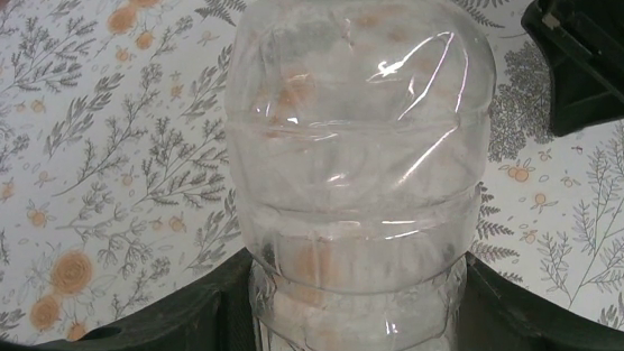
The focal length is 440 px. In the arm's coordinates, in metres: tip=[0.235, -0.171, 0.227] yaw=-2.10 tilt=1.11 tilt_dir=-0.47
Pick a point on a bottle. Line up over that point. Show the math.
Bottle: pixel (360, 88)
Going straight down, the gripper lands at: (358, 251)
Error right in the image ≈ 0.010 m
Error up in the image ≈ 0.024 m
Image right, in the arm's axes = (cos(yaw), sin(yaw)) = (cos(-2.10), sin(-2.10)) = (-0.505, -0.863)
Image up, in the arm's axes = (-sin(yaw), cos(yaw)) = (0.863, -0.505)
Move = error right × image right + error up × image up = 0.010 × (-0.505, -0.863) + 0.024 × (0.863, -0.505) = (0.016, -0.021) m
Goal = tip + move = (0.235, -0.171) + (0.016, -0.021) = (0.251, -0.192) m
Length of the move = √(0.016² + (-0.021)²) = 0.026 m
Already lined up (within 0.02 m)? 0.026 ≥ 0.02, so no
